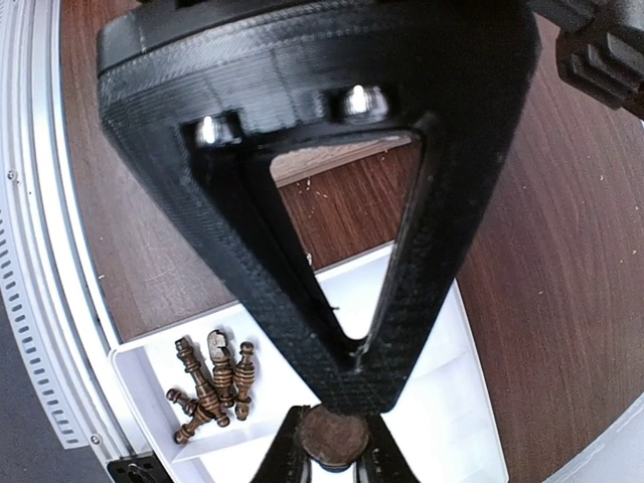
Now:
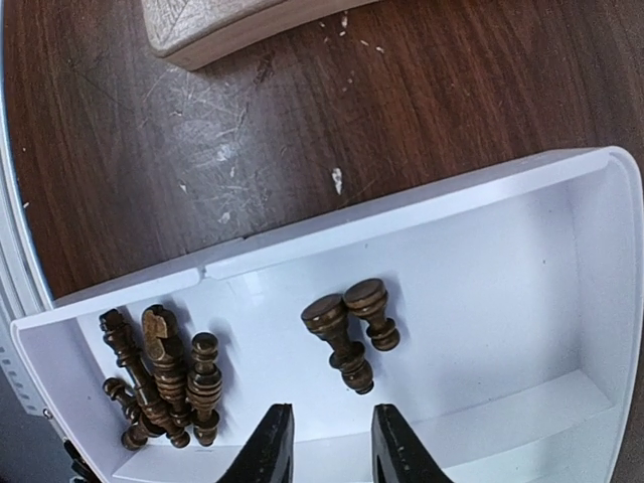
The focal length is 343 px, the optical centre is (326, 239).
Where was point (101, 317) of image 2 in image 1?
[176, 342]
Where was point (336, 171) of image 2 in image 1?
[308, 255]
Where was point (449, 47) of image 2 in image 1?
[357, 192]
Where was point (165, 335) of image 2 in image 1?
[223, 345]
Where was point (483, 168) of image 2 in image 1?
[375, 247]
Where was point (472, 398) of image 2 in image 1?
hidden
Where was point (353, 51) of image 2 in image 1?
[313, 197]
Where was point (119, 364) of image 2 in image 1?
[186, 371]
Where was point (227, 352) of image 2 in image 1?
[257, 355]
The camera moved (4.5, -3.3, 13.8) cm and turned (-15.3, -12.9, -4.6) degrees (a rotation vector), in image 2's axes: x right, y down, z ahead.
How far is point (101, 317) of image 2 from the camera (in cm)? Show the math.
In image 1: (176, 342)
Lens distortion: too large to triangulate
Estimated depth ≈ 13.5 cm
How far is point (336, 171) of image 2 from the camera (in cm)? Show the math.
In image 1: (308, 255)
Lens distortion: small
Corrected for the turn = (308, 255) rotated by (15.3, 12.9, 4.6) degrees = (389, 163)
Parallax in x = 389 − 336 = 53 px
Pixels from centre = 389 − 326 = 63 px
Depth = (focal length × move right − pixels from centre × move ahead) / parallax = (343 × 4.5 − 63 × 13.8) / 53 = (1543.5 − 869.4) / 53 = 674.1 / 53 = 12.7 cm
